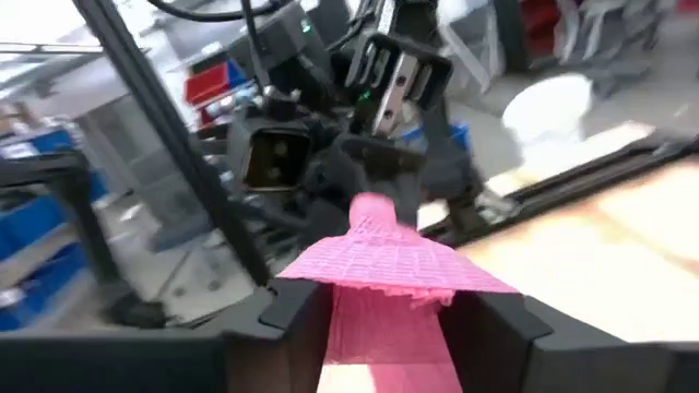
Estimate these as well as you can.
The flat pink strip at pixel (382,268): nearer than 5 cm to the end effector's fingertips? Yes.
